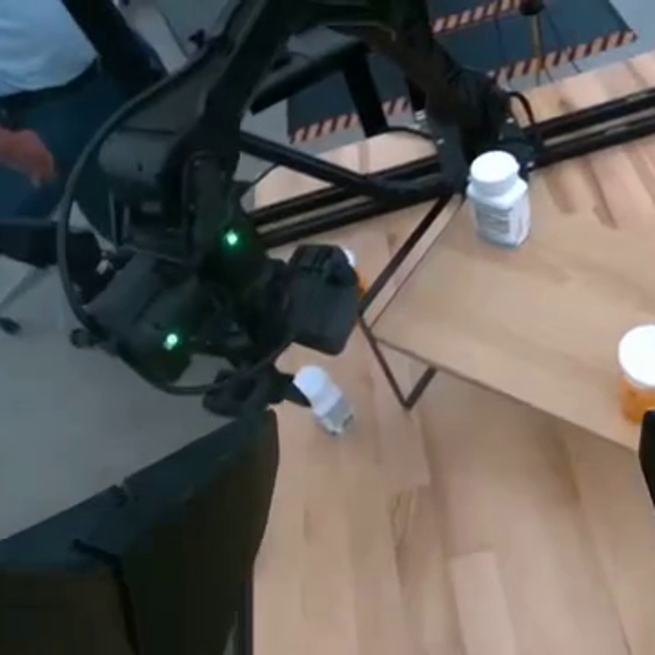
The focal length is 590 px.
<question>Can you confirm whether the white bottle at x=497, y=188 is narrower than 7 cm? Reply YES or NO.</question>
<answer>YES</answer>
<question>To put the white-capped bottle at x=315, y=373 where the white bottle at x=497, y=188 is, should it go right or left in the photo?</question>
<answer>right</answer>
<question>To place the white-capped bottle at x=315, y=373 at the white bottle at x=497, y=188, would a person move it down or up in the picture?</question>
<answer>up</answer>
